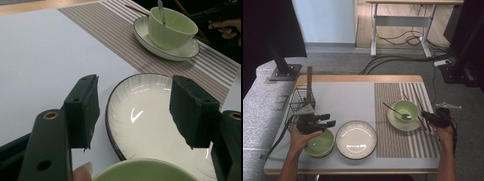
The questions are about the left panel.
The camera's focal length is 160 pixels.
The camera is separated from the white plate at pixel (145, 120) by 10 inches.
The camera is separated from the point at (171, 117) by 10 inches.
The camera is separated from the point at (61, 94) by 10 inches.
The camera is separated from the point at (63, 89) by 10 inches.
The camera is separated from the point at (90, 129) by 3 inches.
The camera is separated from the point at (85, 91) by 3 inches.
